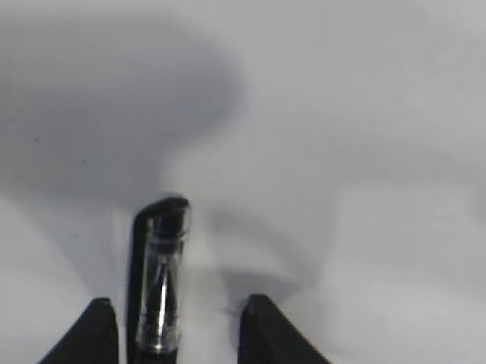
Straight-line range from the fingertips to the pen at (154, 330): 0.6 centimetres.
